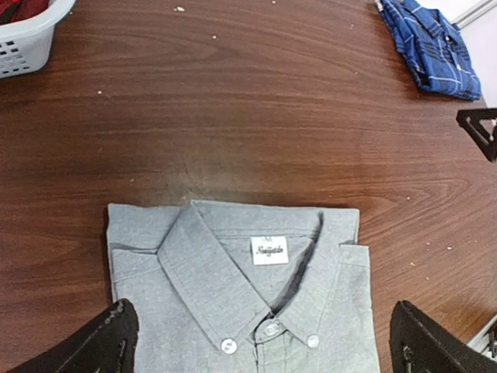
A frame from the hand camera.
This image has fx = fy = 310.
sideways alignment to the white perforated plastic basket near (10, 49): Left by 0.19m.
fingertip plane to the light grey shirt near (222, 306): 0.09m.
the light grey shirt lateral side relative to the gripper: Left.
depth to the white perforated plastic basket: 0.17m.
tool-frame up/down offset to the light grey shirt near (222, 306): Down by 0.10m.
